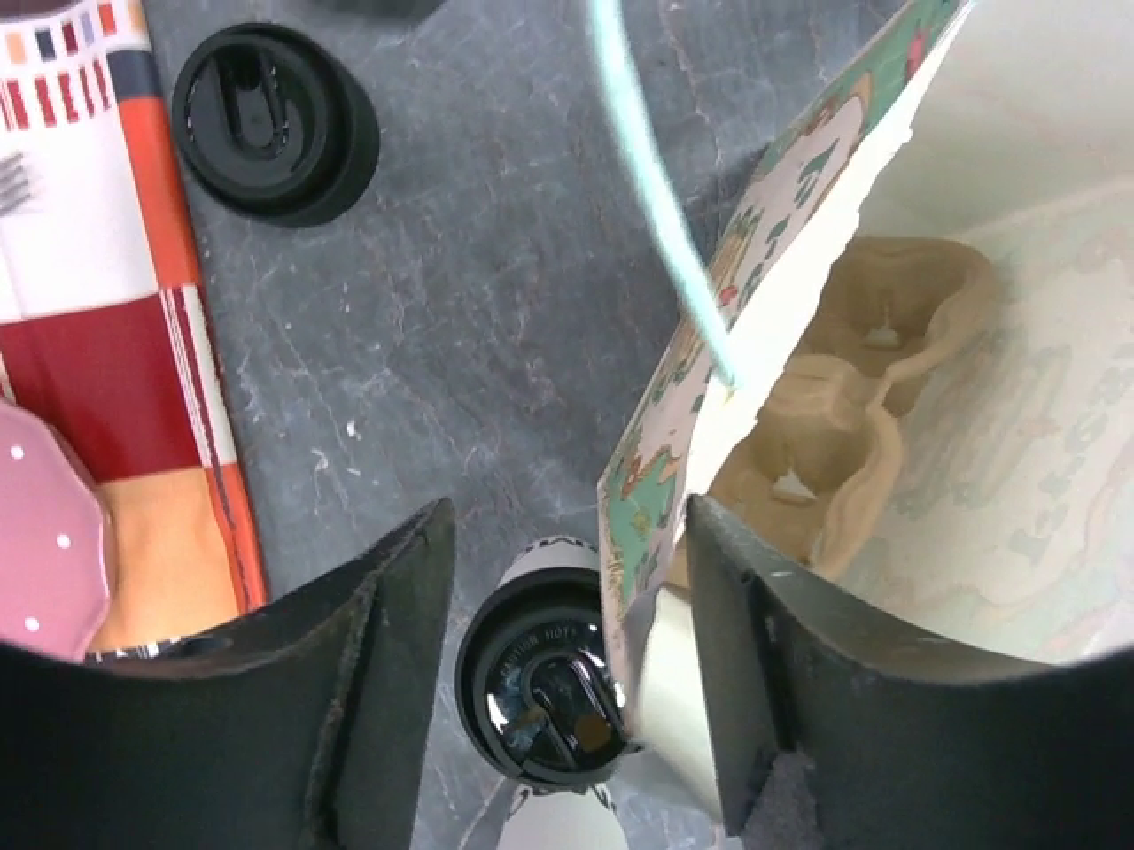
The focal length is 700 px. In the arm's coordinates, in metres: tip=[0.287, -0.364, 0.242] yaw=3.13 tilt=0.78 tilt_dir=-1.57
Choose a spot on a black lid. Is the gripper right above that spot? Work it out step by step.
Black lid: at (273, 123)
Going straight down, the gripper lands at: (578, 420)
Gap right in the image ≈ -0.139 m
Gap up in the image ≈ 0.141 m
Image right, in the arm's axes = (cos(yaw), sin(yaw)) = (cos(3.13), sin(3.13)) = (-1.000, 0.012)
Image up, in the arm's axes = (-sin(yaw), cos(yaw)) = (-0.012, -1.000)
Move = gap right × image right + gap up × image up = -0.139 × (-1.000, 0.012) + 0.141 × (-0.012, -1.000) = (0.137, -0.143) m
Target = tip + move = (0.287, -0.364) + (0.137, -0.143) = (0.424, -0.507) m
Length of the move = √(0.137² + (-0.143)²) = 0.198 m
Lined up (within 0.02 m)? 0.198 ≥ 0.02, so no
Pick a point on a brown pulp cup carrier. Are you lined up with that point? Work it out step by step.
Brown pulp cup carrier: at (863, 367)
Going straight down, the gripper lands at: (578, 420)
Gap right in the image ≈ 0.148 m
Gap up in the image ≈ 0.028 m
Image right, in the arm's axes = (cos(yaw), sin(yaw)) = (cos(3.13), sin(3.13)) = (-1.000, 0.012)
Image up, in the arm's axes = (-sin(yaw), cos(yaw)) = (-0.012, -1.000)
Move = gap right × image right + gap up × image up = 0.148 × (-1.000, 0.012) + 0.028 × (-0.012, -1.000) = (-0.148, -0.026) m
Target = tip + move = (0.287, -0.364) + (-0.148, -0.026) = (0.139, -0.390) m
Length of the move = √((-0.148)² + (-0.026)²) = 0.150 m
Lined up (within 0.02 m)? 0.150 ≥ 0.02, so no
